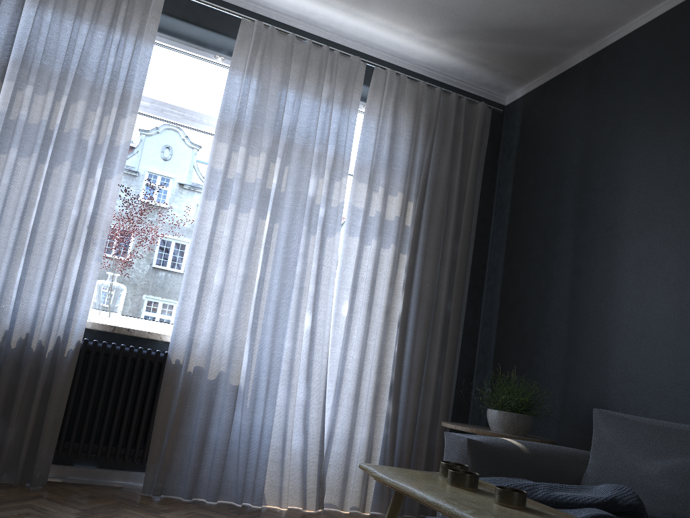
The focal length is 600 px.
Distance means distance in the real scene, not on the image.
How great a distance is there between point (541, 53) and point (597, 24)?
43 cm

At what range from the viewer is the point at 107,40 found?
3.26 meters

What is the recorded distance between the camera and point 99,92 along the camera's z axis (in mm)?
3214

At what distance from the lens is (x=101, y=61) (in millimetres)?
3242

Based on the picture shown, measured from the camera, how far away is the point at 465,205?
4.02m

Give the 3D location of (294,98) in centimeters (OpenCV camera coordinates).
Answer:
(-31, -105, 368)

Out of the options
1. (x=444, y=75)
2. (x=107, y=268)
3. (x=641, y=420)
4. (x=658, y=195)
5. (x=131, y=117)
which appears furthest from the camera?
(x=444, y=75)

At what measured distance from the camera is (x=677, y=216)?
2.88 m

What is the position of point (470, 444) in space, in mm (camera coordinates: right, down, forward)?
(535, 750, 2545)

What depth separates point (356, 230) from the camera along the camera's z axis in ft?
12.2

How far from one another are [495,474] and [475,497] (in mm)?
1398

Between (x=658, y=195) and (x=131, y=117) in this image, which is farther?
(x=131, y=117)

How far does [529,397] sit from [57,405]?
2453 millimetres

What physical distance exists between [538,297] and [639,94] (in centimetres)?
128

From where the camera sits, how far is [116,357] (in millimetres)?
3209

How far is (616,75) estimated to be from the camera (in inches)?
137

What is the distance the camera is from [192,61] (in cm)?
387

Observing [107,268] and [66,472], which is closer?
[66,472]

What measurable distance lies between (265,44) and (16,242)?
182cm

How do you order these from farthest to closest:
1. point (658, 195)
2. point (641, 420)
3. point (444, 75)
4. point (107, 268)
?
1. point (444, 75)
2. point (107, 268)
3. point (658, 195)
4. point (641, 420)

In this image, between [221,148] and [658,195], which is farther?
[221,148]

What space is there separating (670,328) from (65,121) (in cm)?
318

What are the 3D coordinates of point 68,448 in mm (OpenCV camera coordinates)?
(-1400, 909, 3025)
